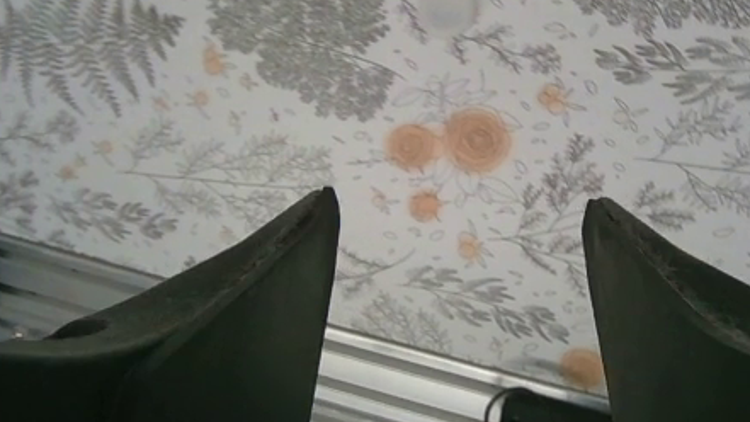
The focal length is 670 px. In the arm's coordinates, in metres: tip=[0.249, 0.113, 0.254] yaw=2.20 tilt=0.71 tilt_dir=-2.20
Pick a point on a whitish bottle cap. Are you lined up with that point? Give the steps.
Whitish bottle cap: pixel (448, 9)
Where the gripper would land if it went straight down: (573, 73)
Offset right in the picture ≈ -0.072 m
Offset up in the picture ≈ 0.035 m
Picture right, in the arm's axes = (cos(yaw), sin(yaw)) = (cos(2.20), sin(2.20)) = (-0.589, 0.808)
Picture up, in the arm's axes = (-sin(yaw), cos(yaw)) = (-0.808, -0.589)
Move = offset right × picture right + offset up × picture up = -0.072 × (-0.589, 0.808) + 0.035 × (-0.808, -0.589) = (0.014, -0.079) m
New position = tip + move = (0.249, 0.113) + (0.014, -0.079) = (0.263, 0.034) m
Distance to move = √(0.014² + (-0.079)²) = 0.080 m
Lined up (within 0.02 m)? 0.080 ≥ 0.02, so no
